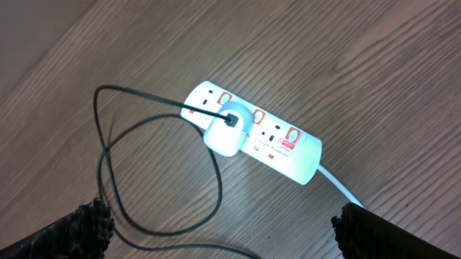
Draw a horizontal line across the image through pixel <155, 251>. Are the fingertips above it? Yes.
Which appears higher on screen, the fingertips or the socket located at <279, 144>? The socket located at <279, 144> is higher in the frame.
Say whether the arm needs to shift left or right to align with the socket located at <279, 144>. From what I can see, right.
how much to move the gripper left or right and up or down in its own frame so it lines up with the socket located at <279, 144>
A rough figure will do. The gripper should go 3 inches to the right and 3 inches down.
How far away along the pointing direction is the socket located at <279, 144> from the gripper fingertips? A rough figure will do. Roughly 8 inches ahead of the tips.
